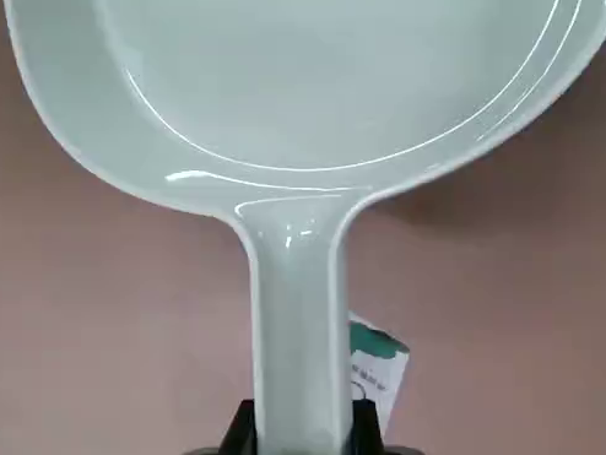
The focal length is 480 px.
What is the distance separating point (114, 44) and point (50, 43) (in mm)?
27

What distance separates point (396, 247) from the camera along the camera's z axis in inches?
10.38

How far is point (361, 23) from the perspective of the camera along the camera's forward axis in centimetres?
19.7

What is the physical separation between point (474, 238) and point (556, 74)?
0.12 metres

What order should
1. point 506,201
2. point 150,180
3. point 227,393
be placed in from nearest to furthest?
point 150,180 < point 506,201 < point 227,393

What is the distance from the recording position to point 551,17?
6.74 inches

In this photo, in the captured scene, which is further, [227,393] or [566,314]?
[227,393]

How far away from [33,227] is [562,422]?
0.34 m

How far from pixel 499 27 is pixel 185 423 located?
0.29 m

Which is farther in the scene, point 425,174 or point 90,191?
point 90,191

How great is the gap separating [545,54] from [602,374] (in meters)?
0.19

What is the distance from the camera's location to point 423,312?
0.878 ft

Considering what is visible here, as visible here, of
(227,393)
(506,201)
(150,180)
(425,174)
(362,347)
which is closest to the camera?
(425,174)

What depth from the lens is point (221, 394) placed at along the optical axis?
0.31 metres

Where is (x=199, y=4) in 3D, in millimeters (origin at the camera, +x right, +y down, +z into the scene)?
(-43, -94, 209)

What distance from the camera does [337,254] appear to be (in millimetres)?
143

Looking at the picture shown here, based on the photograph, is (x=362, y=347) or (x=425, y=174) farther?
(x=362, y=347)

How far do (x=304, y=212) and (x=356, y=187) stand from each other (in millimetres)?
21

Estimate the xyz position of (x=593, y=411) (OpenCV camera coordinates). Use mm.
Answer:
(168, 107, 257)

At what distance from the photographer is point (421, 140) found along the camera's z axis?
7.44 inches

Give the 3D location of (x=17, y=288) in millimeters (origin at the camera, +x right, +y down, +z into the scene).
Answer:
(-187, 41, 322)

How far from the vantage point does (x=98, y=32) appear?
8.30 inches

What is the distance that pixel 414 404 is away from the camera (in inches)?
11.02
